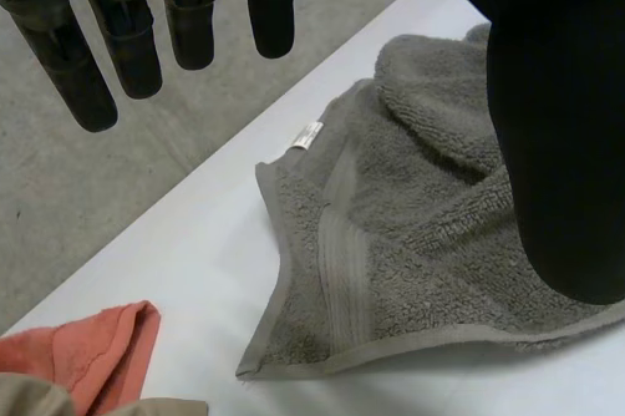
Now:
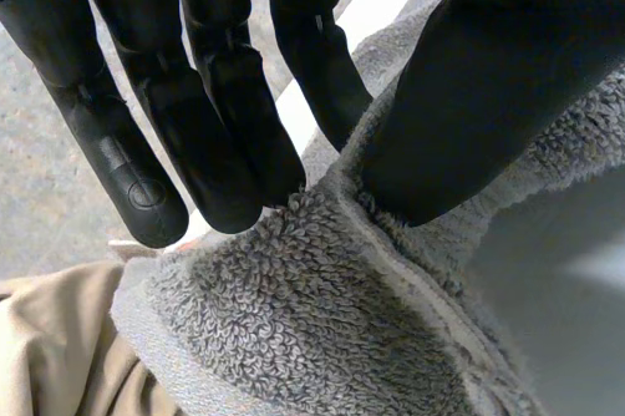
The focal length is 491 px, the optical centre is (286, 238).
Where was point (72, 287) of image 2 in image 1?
out of view
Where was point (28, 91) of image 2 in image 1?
out of view
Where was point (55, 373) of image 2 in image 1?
out of view
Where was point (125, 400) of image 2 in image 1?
out of view
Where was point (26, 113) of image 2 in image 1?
out of view
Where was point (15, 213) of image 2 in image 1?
out of view
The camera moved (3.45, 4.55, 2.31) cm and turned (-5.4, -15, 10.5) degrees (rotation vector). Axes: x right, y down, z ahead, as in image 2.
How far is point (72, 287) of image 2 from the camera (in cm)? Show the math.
Same point in image 1: out of view, so can't triangulate
Estimated depth ≈ 21.8 cm
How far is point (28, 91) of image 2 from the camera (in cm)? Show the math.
Same point in image 1: out of view, so can't triangulate
Estimated depth ≈ 58.4 cm
